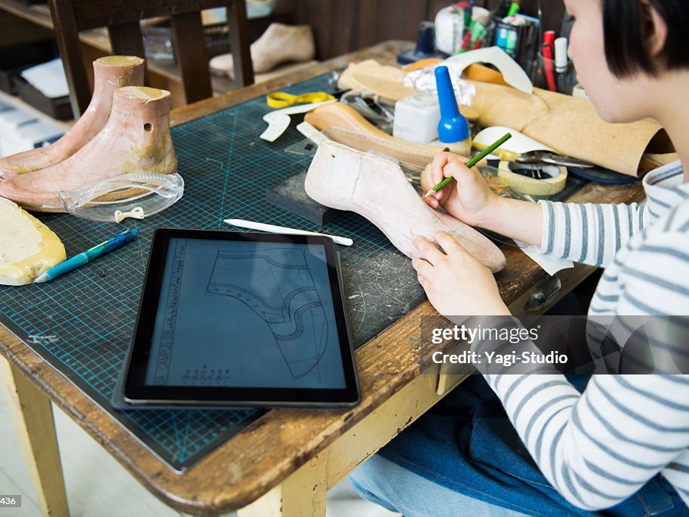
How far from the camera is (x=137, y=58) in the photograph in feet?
3.34

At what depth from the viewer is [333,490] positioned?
137cm

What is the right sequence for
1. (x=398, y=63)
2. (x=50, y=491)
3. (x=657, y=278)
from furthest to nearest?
(x=398, y=63) > (x=50, y=491) > (x=657, y=278)

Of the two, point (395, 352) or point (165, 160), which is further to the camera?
point (165, 160)

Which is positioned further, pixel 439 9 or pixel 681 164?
pixel 439 9

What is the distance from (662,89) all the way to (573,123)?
53 centimetres

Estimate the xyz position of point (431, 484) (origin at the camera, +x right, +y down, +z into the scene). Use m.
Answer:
(0.11, 0.29, 0.80)

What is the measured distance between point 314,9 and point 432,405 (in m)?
1.73

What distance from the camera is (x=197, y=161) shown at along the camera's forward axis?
43.2 inches

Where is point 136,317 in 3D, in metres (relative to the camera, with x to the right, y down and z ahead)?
(-0.23, 0.07, 0.69)

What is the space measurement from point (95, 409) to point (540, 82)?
1.13 meters

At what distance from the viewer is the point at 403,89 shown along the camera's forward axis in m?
1.28

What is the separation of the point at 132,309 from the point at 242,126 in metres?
0.60

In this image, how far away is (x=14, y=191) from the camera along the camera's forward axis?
901 mm

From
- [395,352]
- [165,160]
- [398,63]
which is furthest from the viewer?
[398,63]

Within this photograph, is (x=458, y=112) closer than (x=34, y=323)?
No

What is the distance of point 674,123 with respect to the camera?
0.65 m

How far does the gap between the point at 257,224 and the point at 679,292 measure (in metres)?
0.56

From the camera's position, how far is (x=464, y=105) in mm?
1222

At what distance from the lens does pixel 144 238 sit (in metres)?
0.87

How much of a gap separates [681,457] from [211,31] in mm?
1868

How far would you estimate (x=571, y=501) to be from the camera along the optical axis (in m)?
0.63

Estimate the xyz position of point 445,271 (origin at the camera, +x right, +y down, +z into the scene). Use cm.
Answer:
(12, 2, 77)
